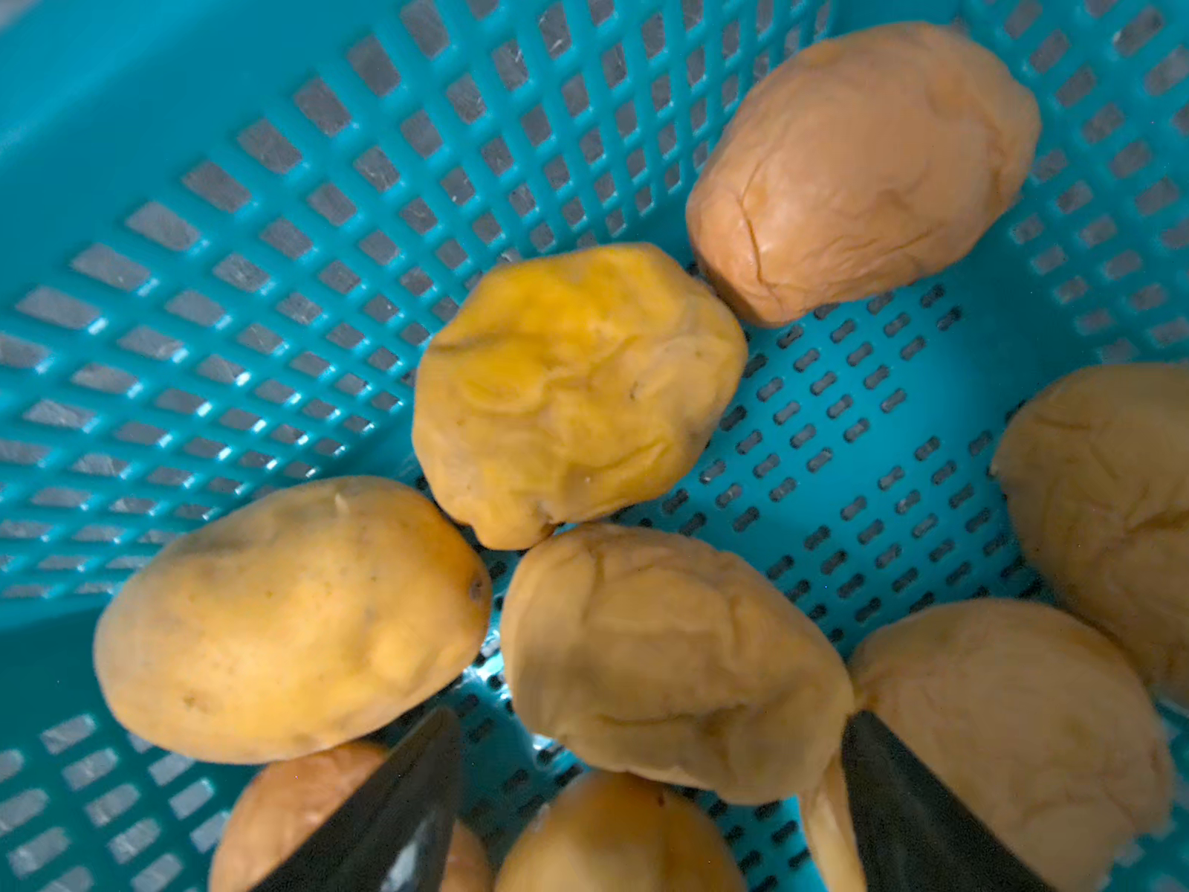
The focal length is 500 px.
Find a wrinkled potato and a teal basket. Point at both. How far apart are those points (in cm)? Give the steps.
Wrinkled potato: pixel (302, 618), depth ≈ 10.7 cm
Teal basket: pixel (257, 181), depth ≈ 8.4 cm
Difference across the image ≈ 7.6 cm
Depth difference = 10.7 - 8.4 = 2.3 cm
Distance = sqrt(difference across the image^2 + depth difference^2) = sqrt(7.6^2 + 2.3^2) = 7.9 cm
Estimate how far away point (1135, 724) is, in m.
0.11
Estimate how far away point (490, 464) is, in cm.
11.2
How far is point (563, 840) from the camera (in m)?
0.11
